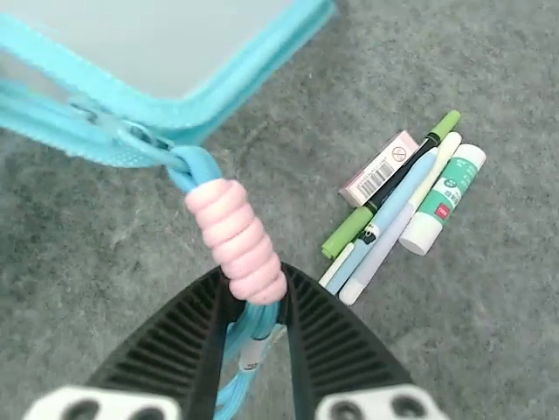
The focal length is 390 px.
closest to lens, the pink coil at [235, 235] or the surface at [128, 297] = The pink coil at [235, 235]
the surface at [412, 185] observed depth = 27 cm
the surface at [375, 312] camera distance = 25 cm
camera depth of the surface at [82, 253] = 24 cm
